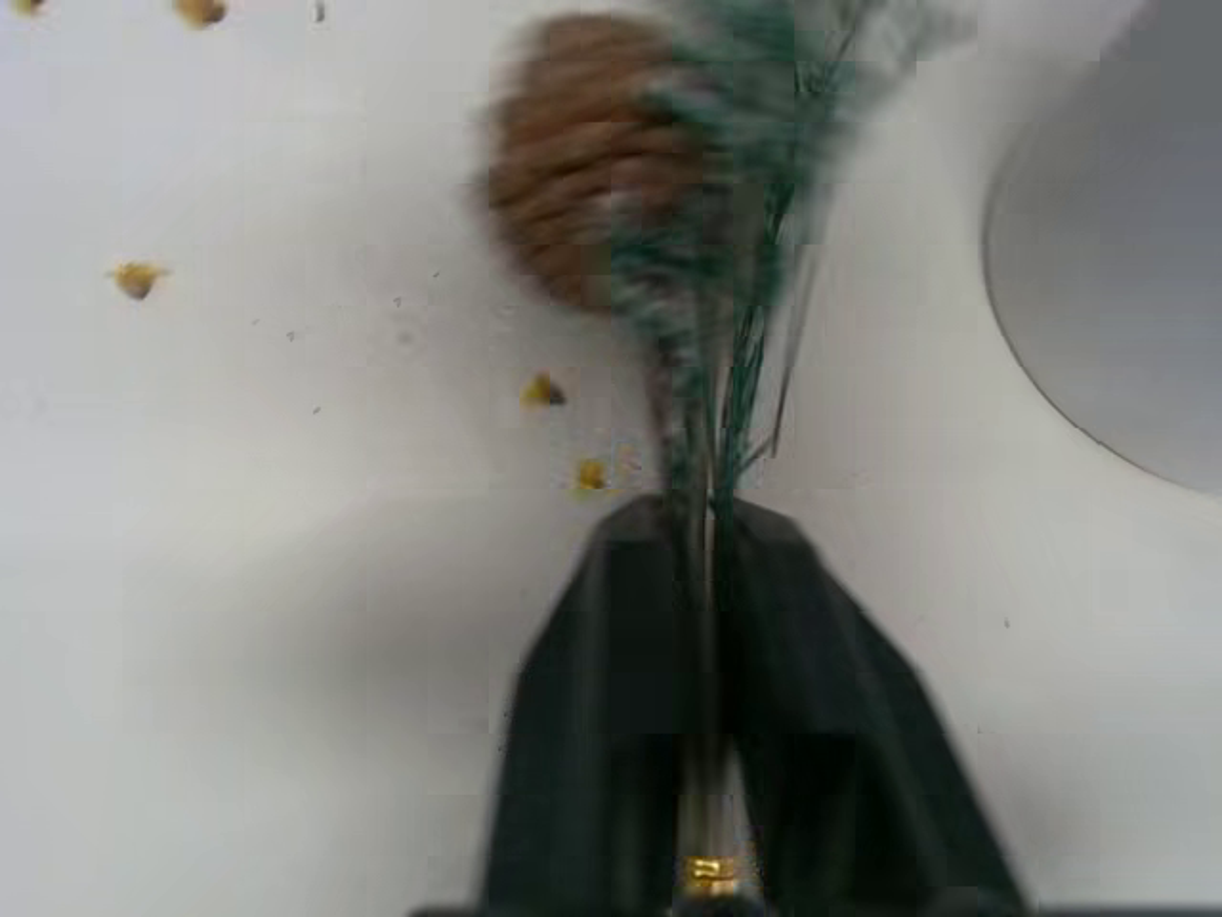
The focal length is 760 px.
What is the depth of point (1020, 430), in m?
0.13
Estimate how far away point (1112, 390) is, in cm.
11.3
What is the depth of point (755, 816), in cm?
7.1
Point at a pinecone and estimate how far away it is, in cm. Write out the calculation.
Location: (579, 138)
Edge pixels: (512, 249), (666, 40)
Span in pixels = sqrt((666 - 512)^2 + (249 - 40)^2) = 260 px
Physical span ≈ 3.4 cm
Depth = focal length * physical span / span in pixels = 760 * 3.4 / 260 = 9.9 cm
